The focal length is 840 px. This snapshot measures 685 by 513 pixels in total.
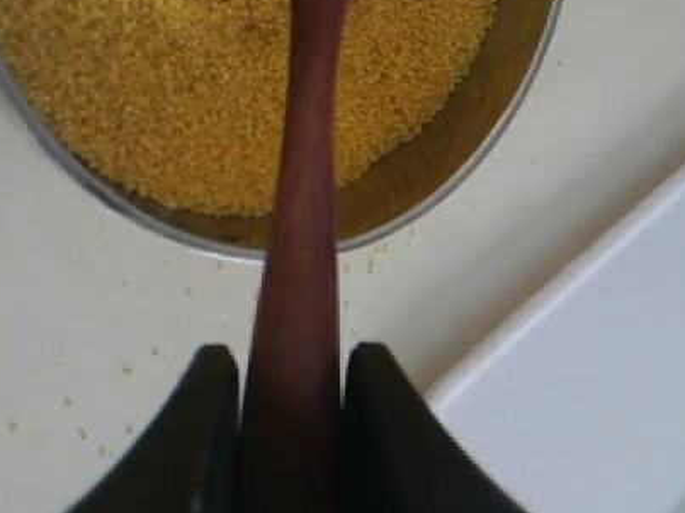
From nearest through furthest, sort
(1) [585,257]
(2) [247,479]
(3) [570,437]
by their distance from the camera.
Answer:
(2) [247,479] → (1) [585,257] → (3) [570,437]

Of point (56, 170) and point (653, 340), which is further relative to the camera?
point (653, 340)

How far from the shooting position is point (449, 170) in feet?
0.636

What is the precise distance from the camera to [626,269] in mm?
354

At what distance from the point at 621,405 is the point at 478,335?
0.330 feet

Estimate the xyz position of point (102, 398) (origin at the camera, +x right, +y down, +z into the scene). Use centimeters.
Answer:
(-6.4, 3.8, 22.5)

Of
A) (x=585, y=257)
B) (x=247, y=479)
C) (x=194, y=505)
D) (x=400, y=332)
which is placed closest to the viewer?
(x=194, y=505)

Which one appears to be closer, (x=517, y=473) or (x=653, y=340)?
(x=517, y=473)

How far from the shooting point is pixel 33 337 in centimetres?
20.9

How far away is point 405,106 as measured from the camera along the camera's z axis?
0.203 metres

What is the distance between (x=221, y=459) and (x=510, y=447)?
0.263 metres

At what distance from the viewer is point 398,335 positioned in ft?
0.941

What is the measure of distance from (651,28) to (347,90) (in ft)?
0.611

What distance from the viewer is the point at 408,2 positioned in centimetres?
19.6

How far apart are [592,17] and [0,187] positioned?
0.217 meters

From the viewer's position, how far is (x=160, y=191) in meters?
0.169

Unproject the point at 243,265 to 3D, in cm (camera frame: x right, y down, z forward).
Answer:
(-2.9, 0.3, 24.2)

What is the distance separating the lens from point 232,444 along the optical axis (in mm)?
95

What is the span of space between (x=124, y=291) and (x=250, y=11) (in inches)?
3.37

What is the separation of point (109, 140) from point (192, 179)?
0.067ft

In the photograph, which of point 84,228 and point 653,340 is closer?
point 84,228

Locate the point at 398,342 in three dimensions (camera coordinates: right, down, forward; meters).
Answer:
(0.019, 0.029, 0.288)

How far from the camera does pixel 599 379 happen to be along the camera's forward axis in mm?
361
